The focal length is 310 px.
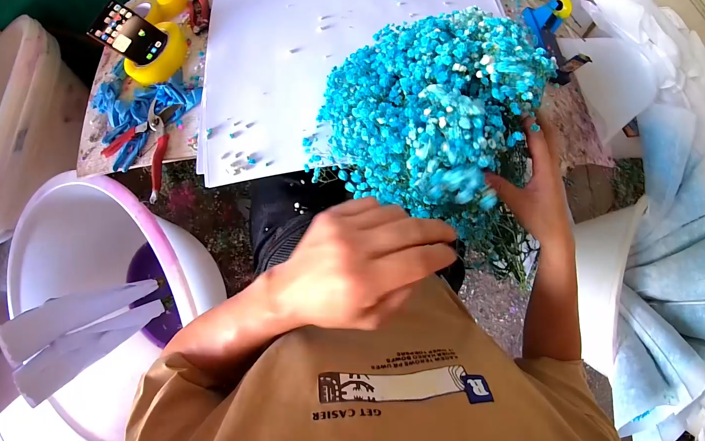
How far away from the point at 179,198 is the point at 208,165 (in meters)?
0.583

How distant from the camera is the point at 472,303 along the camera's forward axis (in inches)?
44.63

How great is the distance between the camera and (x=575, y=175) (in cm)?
127.2

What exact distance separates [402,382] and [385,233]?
0.119 metres

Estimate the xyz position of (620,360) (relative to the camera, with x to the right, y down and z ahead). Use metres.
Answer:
(0.752, 0.378, 0.537)

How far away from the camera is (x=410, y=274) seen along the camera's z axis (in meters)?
0.195

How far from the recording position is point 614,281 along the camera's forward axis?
585mm

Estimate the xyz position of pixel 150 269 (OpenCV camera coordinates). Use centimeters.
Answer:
(-79.2, 17.3, 99.4)

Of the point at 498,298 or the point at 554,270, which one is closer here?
the point at 554,270

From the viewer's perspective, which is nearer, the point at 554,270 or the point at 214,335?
the point at 214,335

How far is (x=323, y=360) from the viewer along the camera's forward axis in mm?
237

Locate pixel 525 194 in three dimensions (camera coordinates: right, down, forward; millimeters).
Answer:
(187, -32, 295)

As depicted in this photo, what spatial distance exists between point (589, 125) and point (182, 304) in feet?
3.113

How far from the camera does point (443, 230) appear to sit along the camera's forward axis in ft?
0.747

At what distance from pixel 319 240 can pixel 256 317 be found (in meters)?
0.093

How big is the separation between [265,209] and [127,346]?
65.3 cm

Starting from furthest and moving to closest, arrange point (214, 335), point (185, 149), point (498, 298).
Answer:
point (498, 298)
point (185, 149)
point (214, 335)

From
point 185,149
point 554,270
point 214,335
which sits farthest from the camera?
point 185,149

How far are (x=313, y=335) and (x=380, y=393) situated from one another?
9.0 centimetres

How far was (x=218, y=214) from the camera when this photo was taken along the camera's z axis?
945mm

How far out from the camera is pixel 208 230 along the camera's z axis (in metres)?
0.942

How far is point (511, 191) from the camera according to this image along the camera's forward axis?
30.2cm
